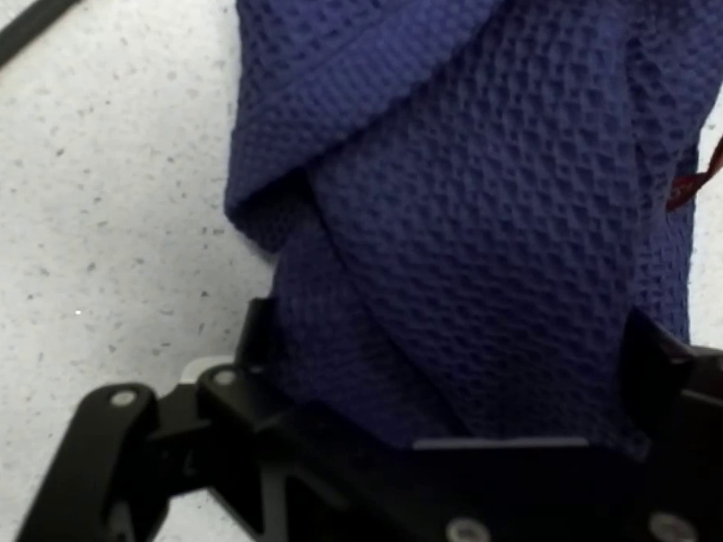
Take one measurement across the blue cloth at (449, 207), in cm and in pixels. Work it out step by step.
Real span: about 13.0 cm
Endpoints: (225, 202), (692, 214)
Span in the image = sqrt((692 - 225)^2 + (214 - 202)^2) = 467 px
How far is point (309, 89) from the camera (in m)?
0.126
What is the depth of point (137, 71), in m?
0.164
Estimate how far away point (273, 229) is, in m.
0.157
